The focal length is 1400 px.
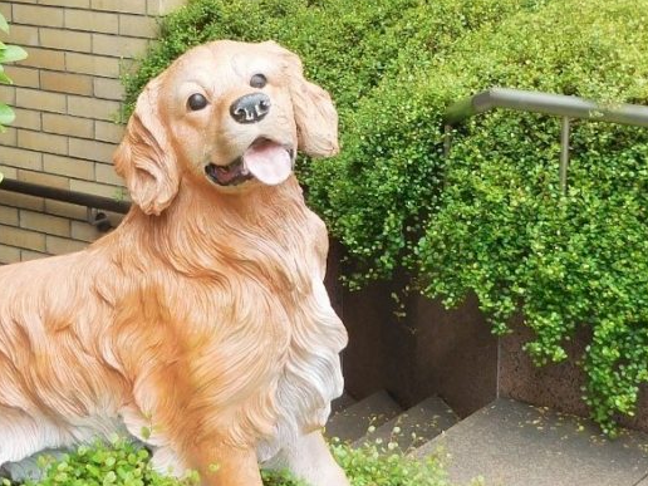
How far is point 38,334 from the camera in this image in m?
2.96

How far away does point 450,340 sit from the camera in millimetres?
5696

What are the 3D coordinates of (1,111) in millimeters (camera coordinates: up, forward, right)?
(334, 3562, -812)

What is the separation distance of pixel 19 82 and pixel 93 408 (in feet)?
13.2

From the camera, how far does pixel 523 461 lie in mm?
4962

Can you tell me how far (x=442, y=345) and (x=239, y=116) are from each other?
3.07 m

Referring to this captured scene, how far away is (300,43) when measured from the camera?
19.3ft

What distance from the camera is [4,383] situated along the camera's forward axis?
295 centimetres

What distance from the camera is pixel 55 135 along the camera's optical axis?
671cm

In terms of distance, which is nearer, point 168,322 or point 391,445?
point 168,322

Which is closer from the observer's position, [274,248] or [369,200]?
[274,248]

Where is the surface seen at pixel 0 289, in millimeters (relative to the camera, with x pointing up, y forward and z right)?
(-97, 3000, -681)

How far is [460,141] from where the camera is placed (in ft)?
17.1

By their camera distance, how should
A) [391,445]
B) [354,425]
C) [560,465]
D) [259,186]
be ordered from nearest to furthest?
[259,186]
[391,445]
[560,465]
[354,425]

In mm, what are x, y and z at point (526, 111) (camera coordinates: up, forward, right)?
(478, 5031, 736)

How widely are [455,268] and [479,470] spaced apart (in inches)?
29.5

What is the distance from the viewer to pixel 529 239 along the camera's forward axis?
4.99 m

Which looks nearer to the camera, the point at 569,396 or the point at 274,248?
the point at 274,248

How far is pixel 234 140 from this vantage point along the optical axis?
283 cm

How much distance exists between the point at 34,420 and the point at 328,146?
0.85 meters

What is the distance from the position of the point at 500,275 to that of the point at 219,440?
7.34ft

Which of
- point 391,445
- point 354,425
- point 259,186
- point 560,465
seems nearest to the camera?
point 259,186

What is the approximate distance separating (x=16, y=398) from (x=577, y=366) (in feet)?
9.09
